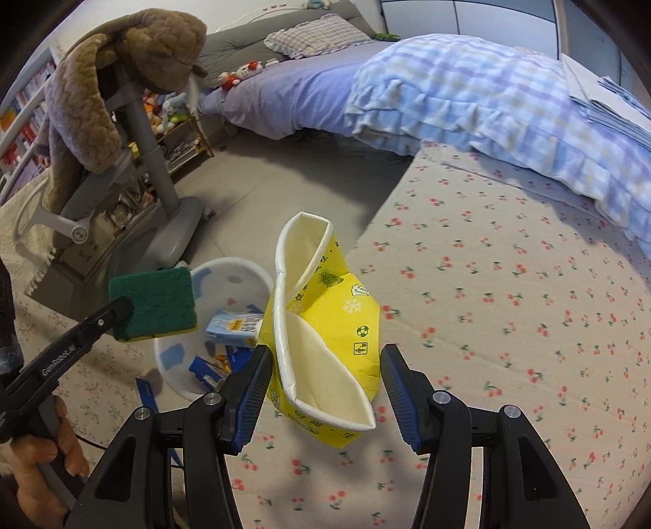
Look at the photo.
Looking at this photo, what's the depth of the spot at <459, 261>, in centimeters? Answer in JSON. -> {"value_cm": 22.7}
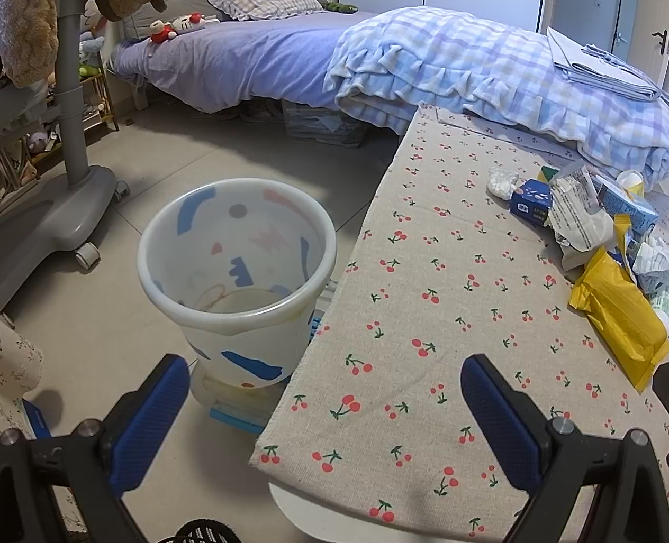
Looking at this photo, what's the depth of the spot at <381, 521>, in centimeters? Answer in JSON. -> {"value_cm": 13.2}
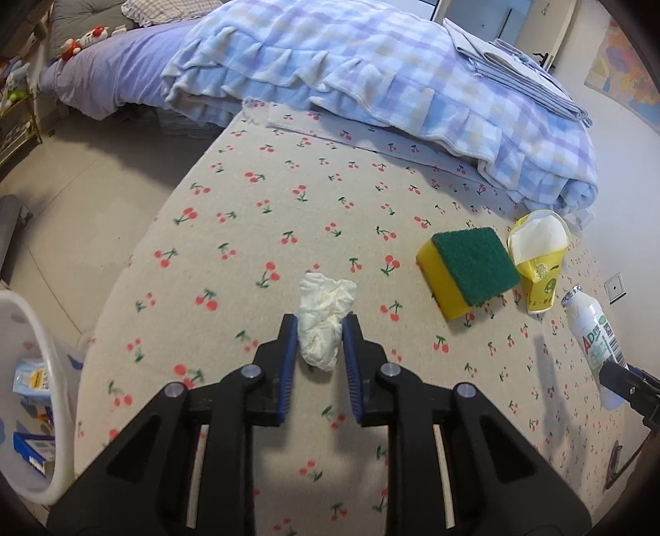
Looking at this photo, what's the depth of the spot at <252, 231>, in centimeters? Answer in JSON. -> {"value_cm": 16.7}
